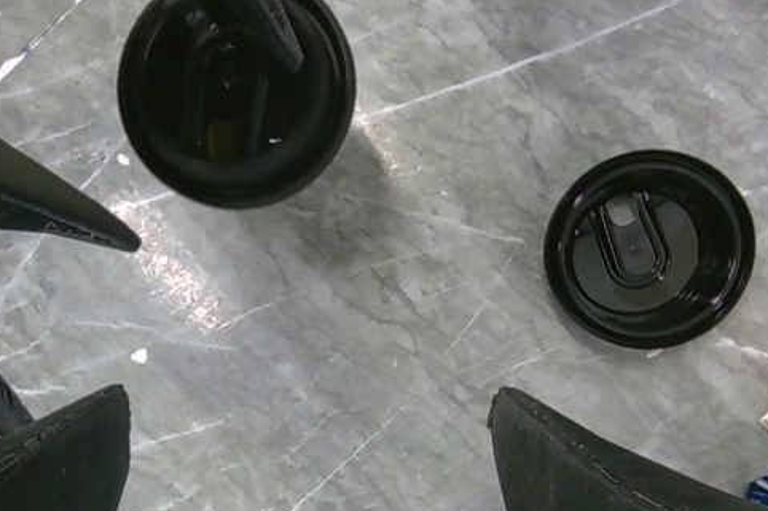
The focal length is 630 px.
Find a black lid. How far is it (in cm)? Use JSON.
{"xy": [650, 236], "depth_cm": 29.5}
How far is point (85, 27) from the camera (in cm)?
34.1
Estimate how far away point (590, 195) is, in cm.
28.4
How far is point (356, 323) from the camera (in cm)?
32.4
